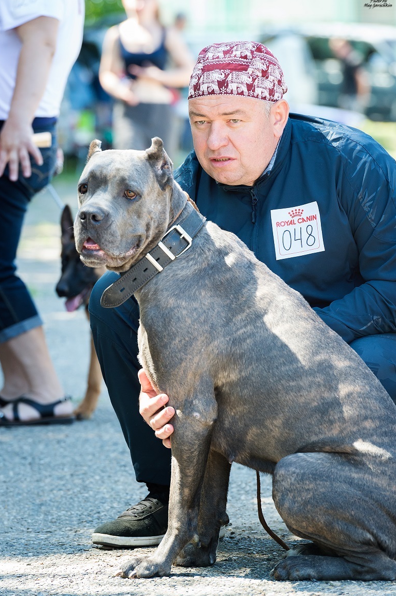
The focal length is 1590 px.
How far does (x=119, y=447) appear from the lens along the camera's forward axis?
9.50 meters

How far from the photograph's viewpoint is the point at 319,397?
565cm

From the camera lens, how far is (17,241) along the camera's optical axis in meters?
9.69

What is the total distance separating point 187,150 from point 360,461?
28931 millimetres

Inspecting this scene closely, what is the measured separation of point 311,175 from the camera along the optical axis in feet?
22.5

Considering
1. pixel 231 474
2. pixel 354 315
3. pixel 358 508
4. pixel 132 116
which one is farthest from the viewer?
pixel 132 116

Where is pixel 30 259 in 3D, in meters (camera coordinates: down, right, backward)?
(-0.50, -2.17, -20.56)

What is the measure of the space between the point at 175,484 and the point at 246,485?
8.33ft

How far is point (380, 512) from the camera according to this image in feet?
17.9

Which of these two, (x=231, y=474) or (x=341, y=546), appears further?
(x=231, y=474)

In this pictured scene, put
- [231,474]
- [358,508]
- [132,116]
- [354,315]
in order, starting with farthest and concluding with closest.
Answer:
[132,116]
[231,474]
[354,315]
[358,508]

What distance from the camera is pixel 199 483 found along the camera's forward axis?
5.87m

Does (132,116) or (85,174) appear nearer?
(85,174)

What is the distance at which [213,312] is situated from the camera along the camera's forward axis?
5.83m

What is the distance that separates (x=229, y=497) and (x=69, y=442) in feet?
5.89

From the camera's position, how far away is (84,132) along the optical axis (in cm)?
3408

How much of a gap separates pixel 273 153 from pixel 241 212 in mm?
315

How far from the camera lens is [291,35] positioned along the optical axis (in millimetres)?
34915

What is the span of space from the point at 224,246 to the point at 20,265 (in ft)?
46.0

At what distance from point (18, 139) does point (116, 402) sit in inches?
95.3

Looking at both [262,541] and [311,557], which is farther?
[262,541]

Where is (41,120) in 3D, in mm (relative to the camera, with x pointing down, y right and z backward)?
(-1084, -952, -9677)

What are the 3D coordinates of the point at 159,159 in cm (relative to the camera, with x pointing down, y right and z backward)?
(-52, -15, -597)
